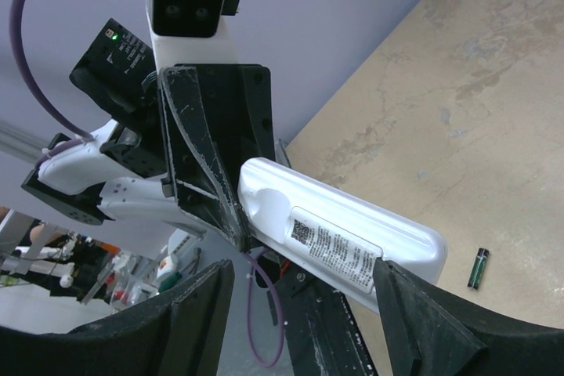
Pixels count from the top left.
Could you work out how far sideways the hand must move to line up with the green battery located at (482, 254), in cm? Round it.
18 cm to the right.
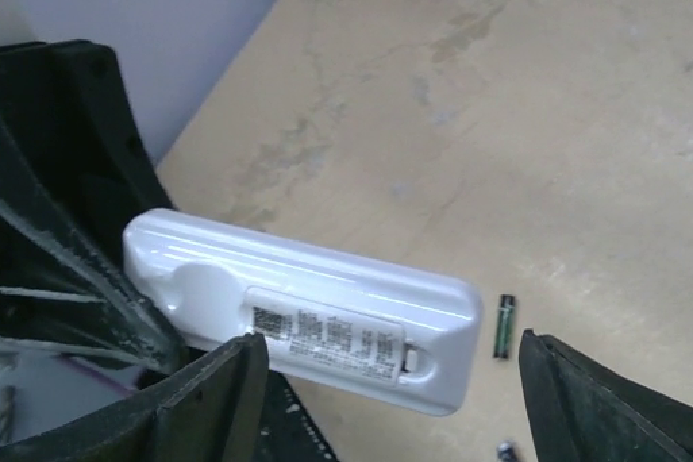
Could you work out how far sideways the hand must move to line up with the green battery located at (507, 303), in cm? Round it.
7 cm to the right.
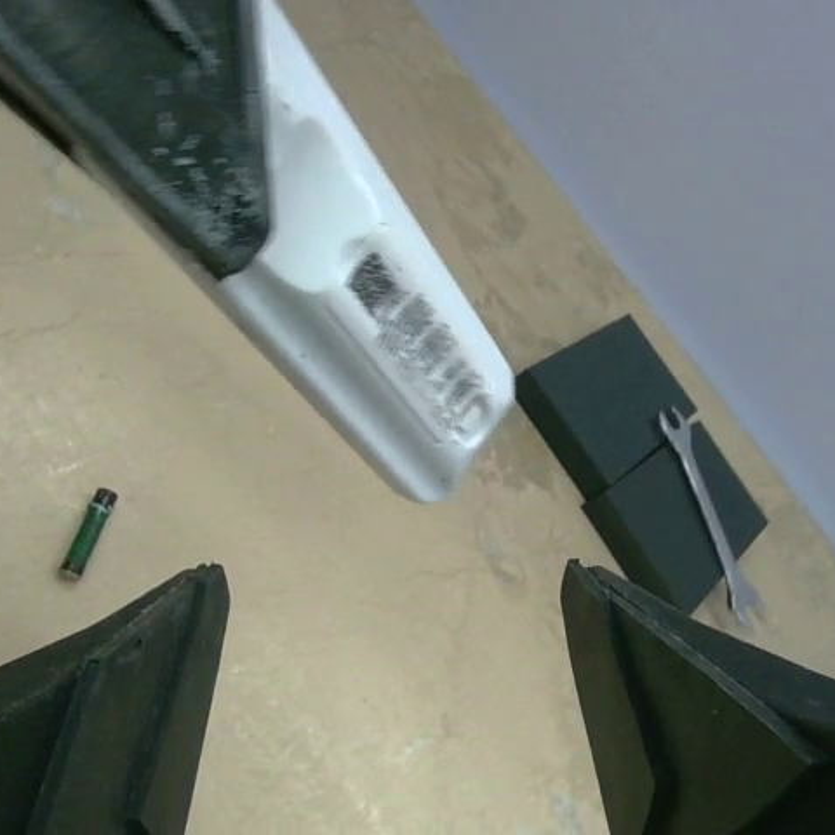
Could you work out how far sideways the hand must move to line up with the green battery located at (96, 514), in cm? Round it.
14 cm to the left.
